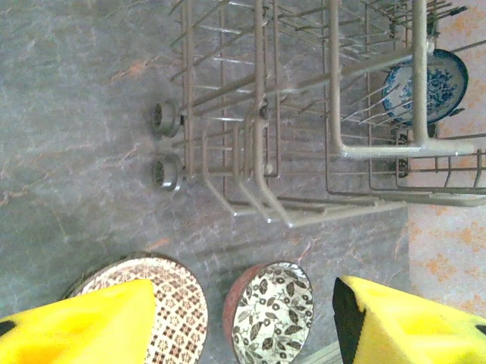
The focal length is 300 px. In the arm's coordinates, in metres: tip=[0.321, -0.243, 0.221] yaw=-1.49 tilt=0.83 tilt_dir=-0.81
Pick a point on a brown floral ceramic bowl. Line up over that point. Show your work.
Brown floral ceramic bowl: at (269, 303)
Going straight down, the gripper lands at: (88, 231)
Offset right in the image ≈ 0.196 m
Offset up in the image ≈ -0.104 m
Image right, in the arm's axes = (cos(yaw), sin(yaw)) = (cos(-1.49), sin(-1.49)) = (0.081, -0.997)
Image up, in the arm's axes = (-sin(yaw), cos(yaw)) = (0.997, 0.081)
Move = offset right × image right + offset up × image up = 0.196 × (0.081, -0.997) + (-0.104) × (0.997, 0.081) = (-0.088, -0.204) m
New position = tip + move = (0.321, -0.243) + (-0.088, -0.204) = (0.233, -0.447) m
Length of the move = √((-0.088)² + (-0.204)²) = 0.222 m
Lined up before moving (within 0.02 m)? 0.222 ≥ 0.02, so no
